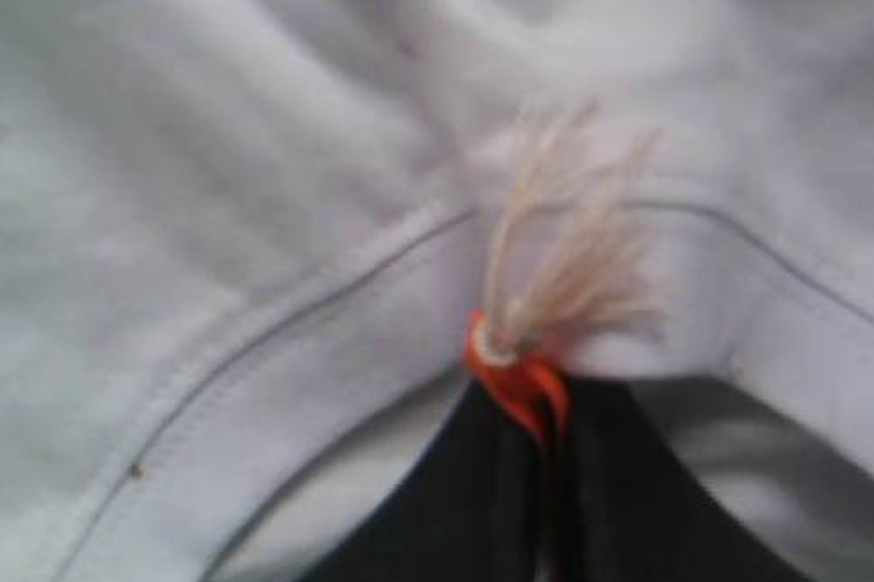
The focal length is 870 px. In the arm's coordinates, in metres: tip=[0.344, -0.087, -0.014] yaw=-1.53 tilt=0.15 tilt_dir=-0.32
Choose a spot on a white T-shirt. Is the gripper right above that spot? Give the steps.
White T-shirt: at (273, 6)
Going straight down, the gripper lands at: (549, 379)
Gap right in the picture ≈ -0.037 m
Gap up in the picture ≈ 0.053 m
Picture right, in the arm's axes = (cos(yaw), sin(yaw)) = (cos(-1.53), sin(-1.53)) = (0.041, -0.999)
Picture up, in the arm's axes = (-sin(yaw), cos(yaw)) = (0.999, 0.041)
Move = gap right · picture right + gap up · picture up = -0.037 · (0.041, -0.999) + 0.053 · (0.999, 0.041) = (0.051, 0.039) m
Target = tip + move = (0.344, -0.087) + (0.051, 0.039) = (0.395, -0.048) m
Length of the move = √(0.051² + 0.039²) = 0.064 m
Lined up (within 0.02 m)? 0.064 ≥ 0.02, so no
